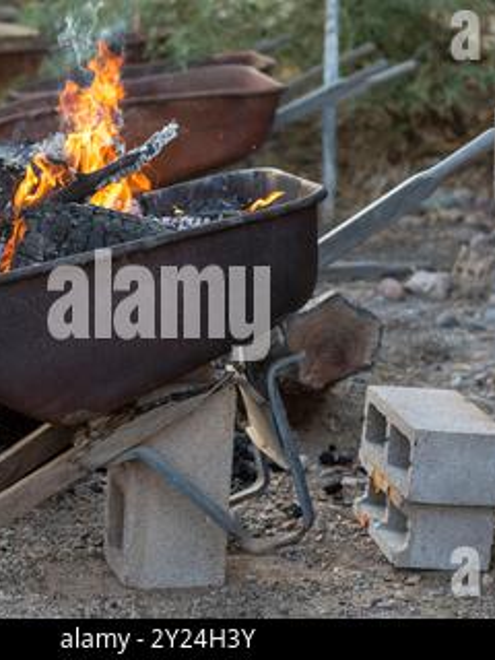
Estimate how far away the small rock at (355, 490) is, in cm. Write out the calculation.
Endpoints: (340, 482), (368, 482)
Physical size ≈ 7.1 cm
Size in pixels = 368 - 340 = 28 px
Focal length ≈ 1720 px
Depth = focal length · physical size / size in pixels = 1720 · 7.1 / 28 = 436.1 cm
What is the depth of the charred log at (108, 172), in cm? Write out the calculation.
Endpoints: (51, 201), (179, 126)
Physical size ≈ 33.8 cm
Size in pixels = √((179 - 51)² + (201 - 126)²) = 148 px
Depth = focal length · physical size / size in pixels = 1720 · 33.8 / 148 = 392.8 cm
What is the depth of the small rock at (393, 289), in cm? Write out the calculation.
Endpoints: (377, 290), (405, 290)
Physical size ≈ 10.5 cm
Size in pixels = 405 - 377 = 28 px
Depth = focal length · physical size / size in pixels = 1720 · 10.5 / 28 = 645.0 cm
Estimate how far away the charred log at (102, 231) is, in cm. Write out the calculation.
Endpoints: (15, 266), (170, 230)
Physical size ≈ 33.0 cm
Size in pixels = √((170 - 15)² + (266 - 230)²) = 159 px
Depth = focal length · physical size / size in pixels = 1720 · 33.0 / 159 = 357.0 cm
